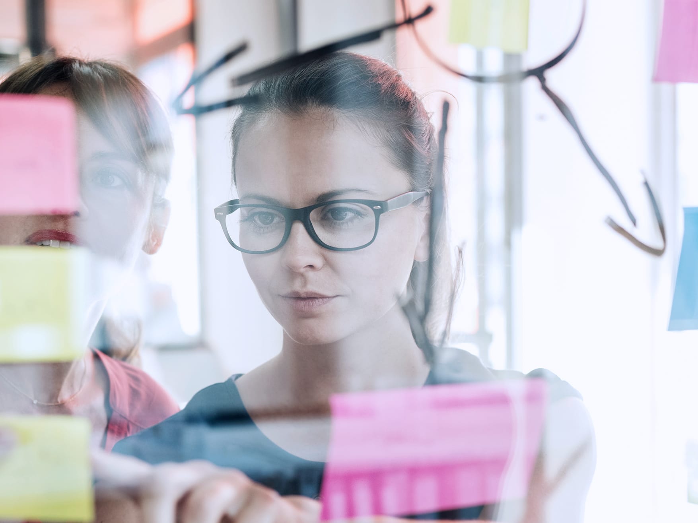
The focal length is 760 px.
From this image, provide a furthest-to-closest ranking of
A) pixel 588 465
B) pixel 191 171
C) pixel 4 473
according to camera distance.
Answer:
pixel 588 465
pixel 191 171
pixel 4 473

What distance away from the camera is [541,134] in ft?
2.83

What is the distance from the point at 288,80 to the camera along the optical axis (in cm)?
79

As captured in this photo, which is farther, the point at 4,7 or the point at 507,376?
the point at 507,376

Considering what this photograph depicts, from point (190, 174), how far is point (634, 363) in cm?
57

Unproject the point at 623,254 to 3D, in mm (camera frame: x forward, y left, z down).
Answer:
(899, -323, -9)

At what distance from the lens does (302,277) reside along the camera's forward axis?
0.79 m

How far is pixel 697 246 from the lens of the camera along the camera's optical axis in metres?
0.90

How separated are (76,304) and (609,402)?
614 mm

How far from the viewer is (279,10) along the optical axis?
0.80 meters

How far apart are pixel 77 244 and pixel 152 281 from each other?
0.31 ft

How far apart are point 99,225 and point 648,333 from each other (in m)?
0.64

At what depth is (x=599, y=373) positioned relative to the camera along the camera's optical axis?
35.7 inches

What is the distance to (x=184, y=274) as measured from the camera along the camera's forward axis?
30.4 inches

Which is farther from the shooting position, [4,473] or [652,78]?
[652,78]

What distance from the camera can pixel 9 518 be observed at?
0.63 m

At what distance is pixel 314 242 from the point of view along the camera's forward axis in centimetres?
78

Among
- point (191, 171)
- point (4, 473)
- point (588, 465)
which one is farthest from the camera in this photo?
point (588, 465)

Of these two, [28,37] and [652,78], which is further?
[652,78]

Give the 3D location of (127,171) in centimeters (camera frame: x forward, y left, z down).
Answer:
(73, 21, -9)

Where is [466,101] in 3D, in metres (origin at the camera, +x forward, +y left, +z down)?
(0.83, -0.13, -0.18)

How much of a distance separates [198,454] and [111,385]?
11 cm

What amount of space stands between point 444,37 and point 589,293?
1.13 ft
